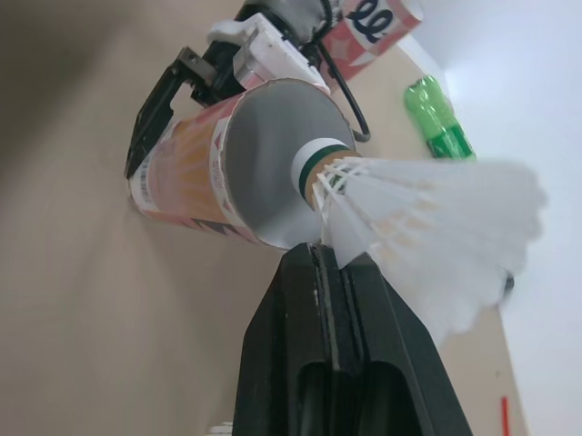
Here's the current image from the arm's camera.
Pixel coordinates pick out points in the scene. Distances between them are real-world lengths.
[INFO] point column 356, row 176 / point column 158, row 157 distance: 13 cm.
[INFO] point column 158, row 157 camera depth: 19 cm.
[INFO] point column 366, row 319 depth value: 6 cm.
[INFO] depth reading for point column 350, row 159: 10 cm.
[INFO] depth at point column 375, row 325: 6 cm.
[INFO] point column 356, row 176 depth value: 10 cm.
[INFO] point column 323, row 27 z-depth: 25 cm.
[INFO] point column 161, row 276 camera distance: 23 cm.
